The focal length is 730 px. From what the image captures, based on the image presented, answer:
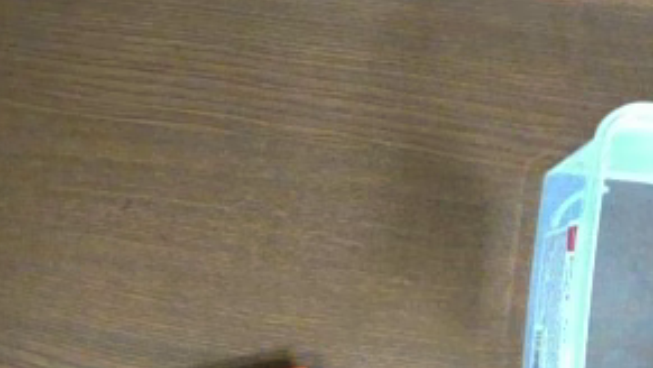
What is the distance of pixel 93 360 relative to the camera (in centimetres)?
40.7

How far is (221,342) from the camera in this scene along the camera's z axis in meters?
0.414

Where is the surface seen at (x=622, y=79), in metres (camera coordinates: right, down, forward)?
(0.170, -0.059, 0.456)

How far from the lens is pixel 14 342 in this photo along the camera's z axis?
1.330ft

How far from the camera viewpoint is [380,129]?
1.451 ft

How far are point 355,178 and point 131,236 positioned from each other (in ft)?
0.448

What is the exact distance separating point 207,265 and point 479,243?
0.157 meters

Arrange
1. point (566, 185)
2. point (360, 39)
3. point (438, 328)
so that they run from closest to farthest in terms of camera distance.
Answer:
point (566, 185)
point (438, 328)
point (360, 39)

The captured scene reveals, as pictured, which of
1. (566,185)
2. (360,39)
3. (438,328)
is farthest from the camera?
(360,39)

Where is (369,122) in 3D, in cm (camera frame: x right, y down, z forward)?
(2.4, -3.6, 44.2)

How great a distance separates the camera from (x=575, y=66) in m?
0.456

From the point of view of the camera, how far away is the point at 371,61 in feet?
1.474

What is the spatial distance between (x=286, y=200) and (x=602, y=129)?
172 millimetres

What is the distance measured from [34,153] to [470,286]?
0.269 metres

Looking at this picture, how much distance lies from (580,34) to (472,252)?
0.474 ft

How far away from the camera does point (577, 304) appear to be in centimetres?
33.0

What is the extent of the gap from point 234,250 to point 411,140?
12.2 centimetres

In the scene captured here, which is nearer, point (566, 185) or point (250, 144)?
point (566, 185)

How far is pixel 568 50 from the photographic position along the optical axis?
1.501 feet

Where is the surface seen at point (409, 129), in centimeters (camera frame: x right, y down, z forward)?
(4.7, -3.1, 44.3)

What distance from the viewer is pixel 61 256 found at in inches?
16.39

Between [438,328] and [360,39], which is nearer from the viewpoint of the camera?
[438,328]
